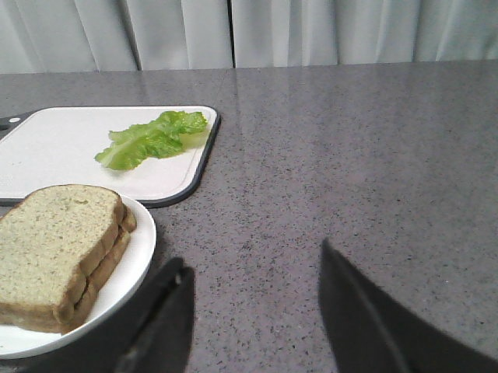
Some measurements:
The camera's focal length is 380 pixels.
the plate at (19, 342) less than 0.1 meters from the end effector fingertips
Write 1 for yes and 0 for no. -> 0
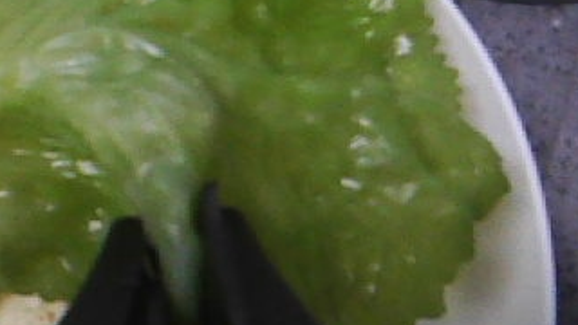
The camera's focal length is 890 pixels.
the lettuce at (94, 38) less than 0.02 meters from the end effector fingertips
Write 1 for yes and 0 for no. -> 0
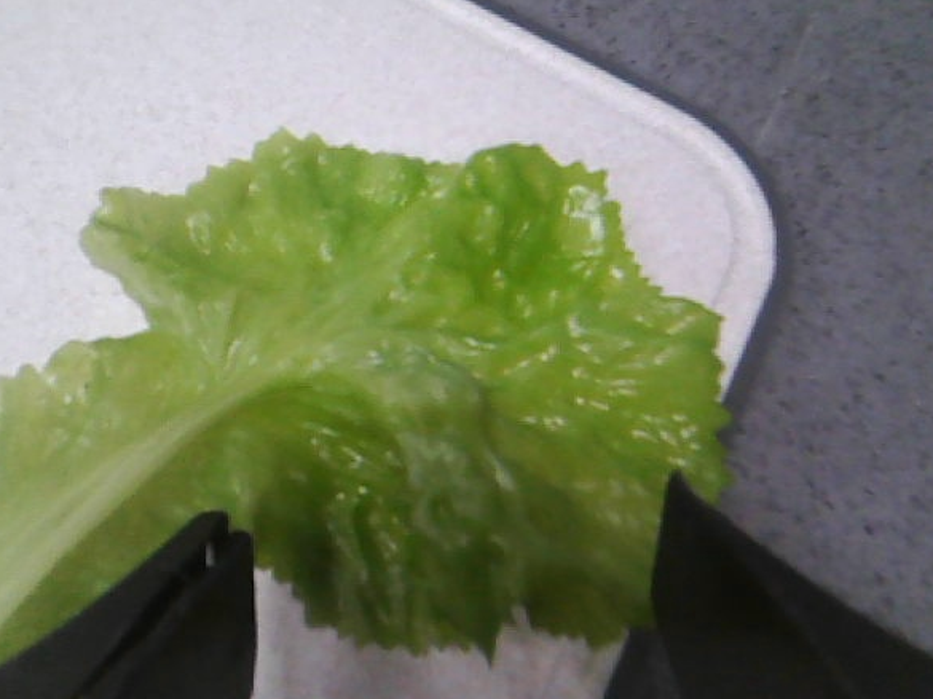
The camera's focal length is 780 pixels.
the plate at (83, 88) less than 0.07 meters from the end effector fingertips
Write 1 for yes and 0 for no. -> 0
